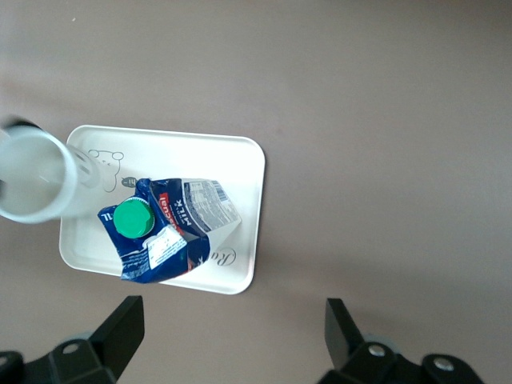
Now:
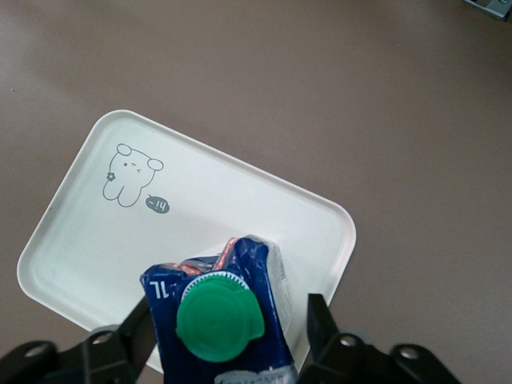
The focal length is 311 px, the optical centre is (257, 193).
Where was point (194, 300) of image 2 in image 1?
[118, 214]
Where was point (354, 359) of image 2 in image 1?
on the gripper
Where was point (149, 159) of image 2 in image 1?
[112, 154]
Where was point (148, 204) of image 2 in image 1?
[124, 184]
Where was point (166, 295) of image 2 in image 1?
[110, 218]
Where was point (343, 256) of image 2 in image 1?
[261, 171]
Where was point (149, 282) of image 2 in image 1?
[100, 215]
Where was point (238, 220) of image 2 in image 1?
[185, 172]
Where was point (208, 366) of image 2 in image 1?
[137, 241]
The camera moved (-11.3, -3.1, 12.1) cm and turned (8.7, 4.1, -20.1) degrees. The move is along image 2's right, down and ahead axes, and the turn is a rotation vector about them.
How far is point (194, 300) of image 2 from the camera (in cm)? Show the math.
In image 1: (118, 214)
Lens distortion: small
Without the rotation = (118, 214) rotated by (-8.7, -4.1, 20.1) degrees = (82, 207)
Disparity in x = 82 - 194 = -112 px
Pixels from centre = 82 - 257 = -175 px
Depth = (focal length · move right - pixels from centre · move ahead) / disparity = (311 · (-11.3) - (-175) · 12.1) / (-112) = (-3514.3 - (-2117.5)) / (-112) = -1396.8 / (-112) = 12.5 cm
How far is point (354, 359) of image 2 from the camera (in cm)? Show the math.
In image 1: it moves with the camera, so can't triangulate
Depth by eye ≈ 10.0 cm
